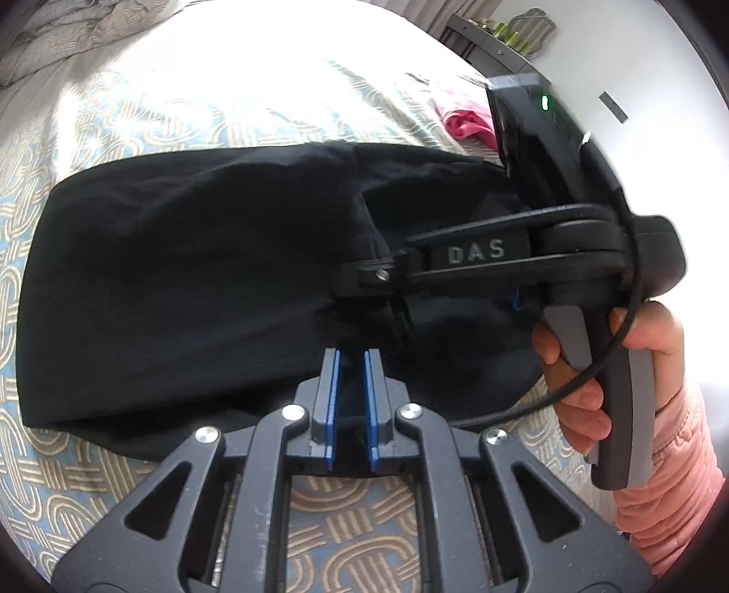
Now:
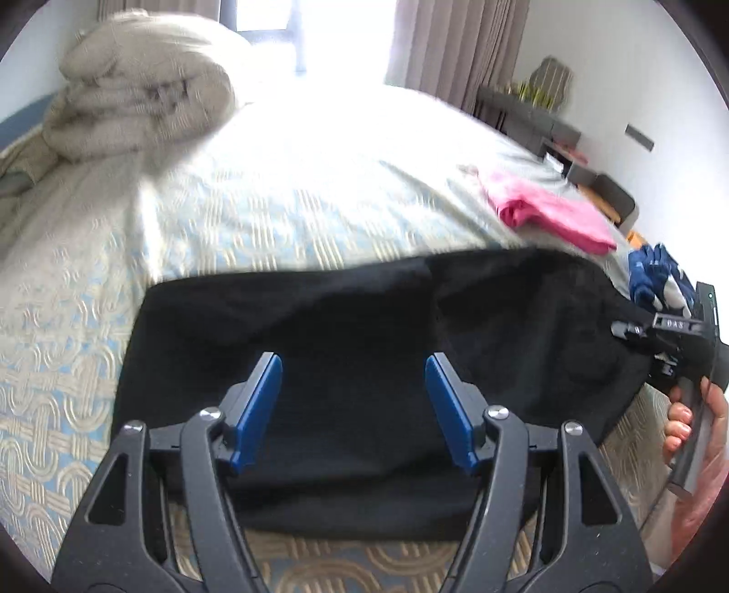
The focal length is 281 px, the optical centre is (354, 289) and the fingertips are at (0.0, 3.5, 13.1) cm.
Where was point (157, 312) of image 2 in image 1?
[57, 212]
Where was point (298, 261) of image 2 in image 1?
[208, 145]
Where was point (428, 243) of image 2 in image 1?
[358, 134]
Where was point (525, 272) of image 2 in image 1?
[465, 181]
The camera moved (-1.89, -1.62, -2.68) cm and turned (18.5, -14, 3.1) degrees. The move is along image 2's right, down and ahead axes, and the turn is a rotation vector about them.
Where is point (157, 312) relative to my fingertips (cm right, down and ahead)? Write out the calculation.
Match in image 1: (57, 212)
Lens distortion: too large to triangulate
Depth ≈ 20.2 cm
Right of the camera ≈ -17.3 cm
Down from the camera ≈ 2.0 cm
Offset = (right, down, depth) - fingertips = (-17.3, 2.0, 20.2) - (0.0, 3.5, 13.1) = (-17.3, -1.5, 7.1) cm
Between the fingers? no
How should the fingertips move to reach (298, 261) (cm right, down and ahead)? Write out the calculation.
Match in image 1: (208, 145)
Lens distortion: too large to triangulate
Depth ≈ 26.3 cm
Right of the camera ≈ -5.4 cm
Down from the camera ≈ -2.7 cm
Offset = (right, down, depth) - fingertips = (-5.4, -2.7, 26.3) - (0.0, 3.5, 13.1) = (-5.4, -6.2, 13.2) cm
Between the fingers? no
